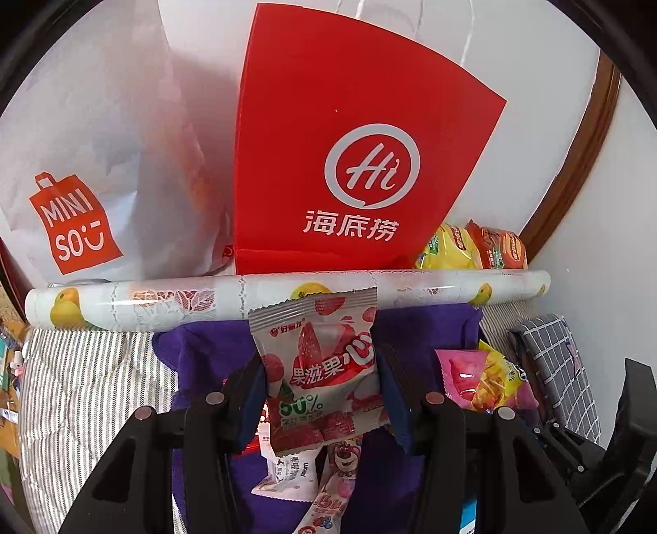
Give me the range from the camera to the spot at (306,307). Roughly 0.106 metres
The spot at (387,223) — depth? Roughly 0.244 metres
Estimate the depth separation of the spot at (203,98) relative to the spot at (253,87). Roughly 0.078 metres
